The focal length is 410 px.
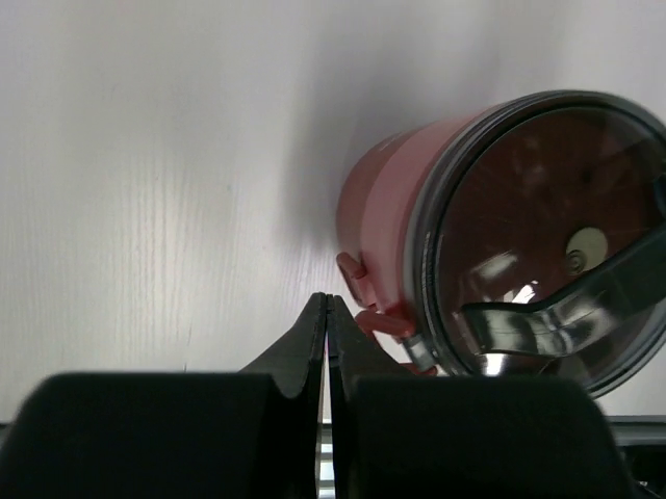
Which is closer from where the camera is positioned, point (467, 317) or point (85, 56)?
point (467, 317)

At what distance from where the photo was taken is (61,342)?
0.311m

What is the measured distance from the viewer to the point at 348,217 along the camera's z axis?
0.937 ft

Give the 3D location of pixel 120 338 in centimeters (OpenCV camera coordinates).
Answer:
(-17.0, 6.8, 32.0)

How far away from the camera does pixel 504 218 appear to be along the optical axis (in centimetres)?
17.9

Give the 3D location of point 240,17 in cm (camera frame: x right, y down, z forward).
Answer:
(-6.9, -17.3, 29.4)

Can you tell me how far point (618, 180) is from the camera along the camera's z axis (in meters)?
0.189

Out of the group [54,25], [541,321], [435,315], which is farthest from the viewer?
[54,25]

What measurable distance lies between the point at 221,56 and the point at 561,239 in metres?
0.258

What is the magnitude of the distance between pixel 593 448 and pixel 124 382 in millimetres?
38

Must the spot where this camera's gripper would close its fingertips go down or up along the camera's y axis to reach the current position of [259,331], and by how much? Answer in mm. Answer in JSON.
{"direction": "down", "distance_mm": 46}

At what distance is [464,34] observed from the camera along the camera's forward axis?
0.331 meters

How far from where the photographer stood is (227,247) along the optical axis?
324 mm

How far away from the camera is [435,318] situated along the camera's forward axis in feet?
0.556

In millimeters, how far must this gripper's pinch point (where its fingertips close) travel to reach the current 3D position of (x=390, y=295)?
53

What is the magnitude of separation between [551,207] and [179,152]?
0.825ft

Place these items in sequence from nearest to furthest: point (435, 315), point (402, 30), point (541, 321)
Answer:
1. point (541, 321)
2. point (435, 315)
3. point (402, 30)

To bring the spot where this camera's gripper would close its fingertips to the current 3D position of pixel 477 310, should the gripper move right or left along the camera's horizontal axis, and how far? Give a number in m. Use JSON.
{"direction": "right", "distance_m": 0.058}

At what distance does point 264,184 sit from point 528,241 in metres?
0.202

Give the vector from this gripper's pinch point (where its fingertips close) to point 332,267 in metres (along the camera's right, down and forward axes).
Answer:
(0.000, -0.007, 0.196)

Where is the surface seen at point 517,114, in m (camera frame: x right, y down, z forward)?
(0.074, -0.056, 0.162)

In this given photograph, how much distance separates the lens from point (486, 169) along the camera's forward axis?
0.167 m

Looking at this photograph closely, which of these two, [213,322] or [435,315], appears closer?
[435,315]

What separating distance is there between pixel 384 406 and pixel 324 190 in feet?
0.998

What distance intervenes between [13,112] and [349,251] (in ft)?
0.821

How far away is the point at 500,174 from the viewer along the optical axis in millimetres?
171

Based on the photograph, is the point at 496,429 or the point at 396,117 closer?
the point at 496,429
